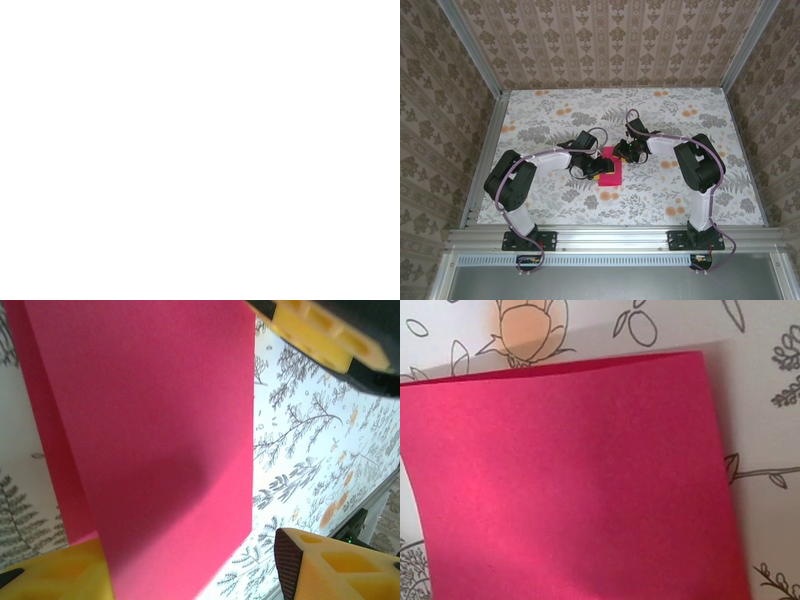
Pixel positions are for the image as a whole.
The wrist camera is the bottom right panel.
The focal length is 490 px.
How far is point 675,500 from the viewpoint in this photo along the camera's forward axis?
0.258 feet

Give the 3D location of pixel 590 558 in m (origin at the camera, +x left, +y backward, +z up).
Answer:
(0.002, -0.095, -0.021)

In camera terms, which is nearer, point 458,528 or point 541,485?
point 541,485

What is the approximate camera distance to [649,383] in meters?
0.074

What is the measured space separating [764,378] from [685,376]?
12mm

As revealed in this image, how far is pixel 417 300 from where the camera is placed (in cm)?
10.6

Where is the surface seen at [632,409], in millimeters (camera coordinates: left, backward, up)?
(-5, -78, 6)

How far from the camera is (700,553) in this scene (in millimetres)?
80

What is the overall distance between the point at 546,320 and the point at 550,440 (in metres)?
0.021

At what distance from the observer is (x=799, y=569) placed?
0.233 feet

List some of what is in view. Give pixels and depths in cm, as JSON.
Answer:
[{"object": "paper", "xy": [563, 494], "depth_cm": 9.3}]

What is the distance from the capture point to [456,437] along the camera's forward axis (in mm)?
109

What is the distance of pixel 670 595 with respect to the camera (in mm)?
87

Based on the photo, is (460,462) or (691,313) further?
(460,462)

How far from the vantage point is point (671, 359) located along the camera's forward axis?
0.072 m

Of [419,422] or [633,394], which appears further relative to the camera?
[419,422]

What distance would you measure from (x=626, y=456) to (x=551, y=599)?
0.044m

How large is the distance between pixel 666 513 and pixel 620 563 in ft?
0.054
